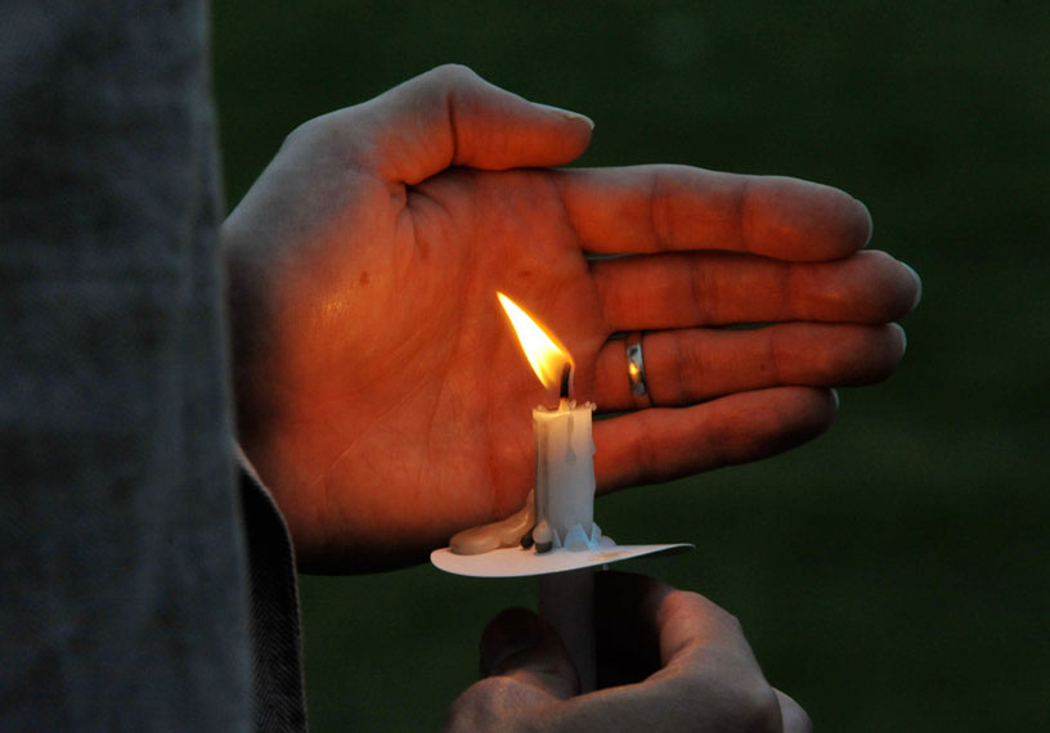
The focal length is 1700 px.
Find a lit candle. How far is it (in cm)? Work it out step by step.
Location: (562, 494)
Edges: (512, 301), (586, 691)
Span in the image = √((586 − 512)² + (691 − 301)²) = 397 px
Physical span ≈ 8.9 cm
Depth = focal length × physical span / span in the image = 1700 × 8.9 / 397 = 38.1 cm
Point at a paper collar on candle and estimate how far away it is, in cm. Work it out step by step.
Location: (543, 561)
Edges: (435, 566), (692, 545)
Span in the image = √((692 − 435)² + (566 − 545)²) = 258 px
Physical span ≈ 5.7 cm
Depth = focal length × physical span / span in the image = 1700 × 5.7 / 258 = 37.6 cm
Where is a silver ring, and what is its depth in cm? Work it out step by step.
Location: (637, 371)
Edges: (632, 331), (641, 409)
Span in the image = √((641 − 632)² + (409 − 331)²) = 79 px
Physical span ≈ 2.3 cm
Depth = focal length × physical span / span in the image = 1700 × 2.3 / 79 = 49.5 cm
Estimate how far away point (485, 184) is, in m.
0.497
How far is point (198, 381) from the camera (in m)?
0.255
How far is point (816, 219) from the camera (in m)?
0.463
